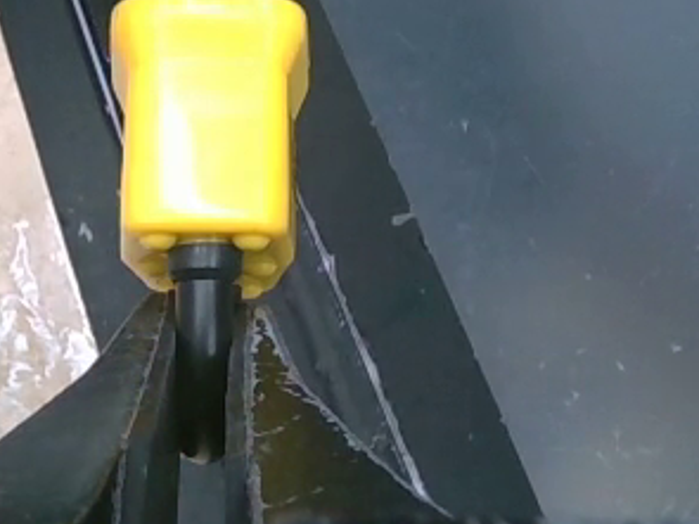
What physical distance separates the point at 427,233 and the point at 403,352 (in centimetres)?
5.7

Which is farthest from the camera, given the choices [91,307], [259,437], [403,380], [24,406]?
[403,380]

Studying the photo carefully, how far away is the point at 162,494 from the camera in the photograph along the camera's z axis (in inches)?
4.71

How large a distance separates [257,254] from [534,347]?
0.309 metres

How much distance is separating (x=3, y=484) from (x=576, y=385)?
14.42 inches

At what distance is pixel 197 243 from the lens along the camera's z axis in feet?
0.398

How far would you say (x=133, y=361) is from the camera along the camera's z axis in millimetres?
114

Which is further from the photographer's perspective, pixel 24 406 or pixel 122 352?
pixel 24 406

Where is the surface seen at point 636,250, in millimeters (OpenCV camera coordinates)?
(136, -7, 458)

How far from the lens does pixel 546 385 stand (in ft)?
1.362

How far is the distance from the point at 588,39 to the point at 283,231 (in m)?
0.416

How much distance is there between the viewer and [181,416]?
0.125 meters

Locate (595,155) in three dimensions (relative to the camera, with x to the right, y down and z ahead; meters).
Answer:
(0.122, -0.054, 0.470)

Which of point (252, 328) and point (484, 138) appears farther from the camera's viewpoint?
point (484, 138)

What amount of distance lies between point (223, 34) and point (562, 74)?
1.270 ft

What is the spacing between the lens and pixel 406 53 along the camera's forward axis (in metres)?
0.452

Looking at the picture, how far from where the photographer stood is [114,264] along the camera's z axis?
375 mm

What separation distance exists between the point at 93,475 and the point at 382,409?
0.308m

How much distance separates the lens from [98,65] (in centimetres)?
40.3

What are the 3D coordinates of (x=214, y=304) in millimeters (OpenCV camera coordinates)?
(-18, 6, 123)

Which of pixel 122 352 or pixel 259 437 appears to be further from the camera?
pixel 122 352

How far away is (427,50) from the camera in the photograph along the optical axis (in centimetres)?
45.7

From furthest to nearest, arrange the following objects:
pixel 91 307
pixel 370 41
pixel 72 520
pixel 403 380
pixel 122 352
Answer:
pixel 370 41
pixel 403 380
pixel 91 307
pixel 122 352
pixel 72 520
